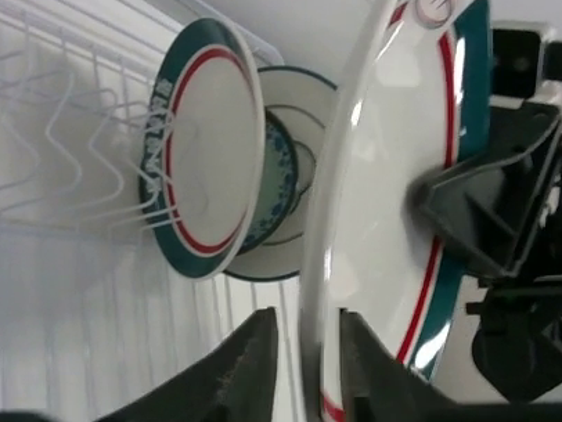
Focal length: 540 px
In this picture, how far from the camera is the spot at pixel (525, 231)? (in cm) around 28.5 cm
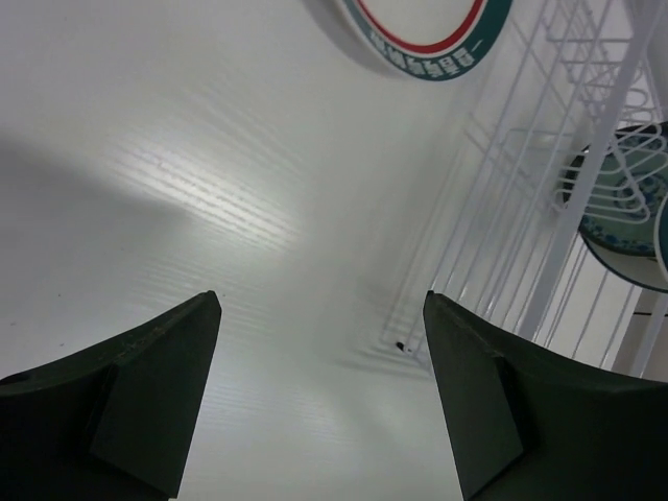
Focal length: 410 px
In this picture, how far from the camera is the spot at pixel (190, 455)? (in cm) around 24.8 cm
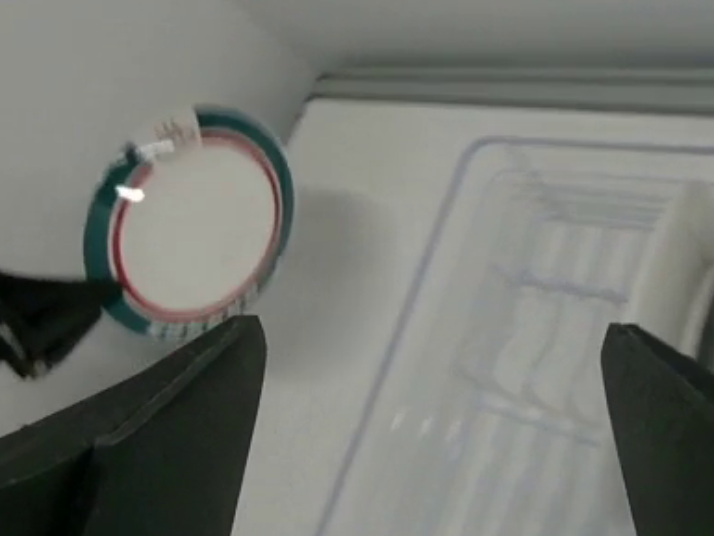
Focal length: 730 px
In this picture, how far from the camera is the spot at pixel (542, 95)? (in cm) around 70.5 cm
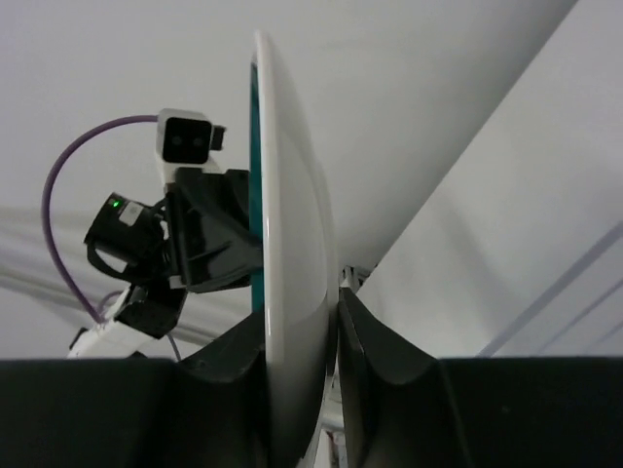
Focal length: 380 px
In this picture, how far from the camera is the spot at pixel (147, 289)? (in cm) around 39.2 cm
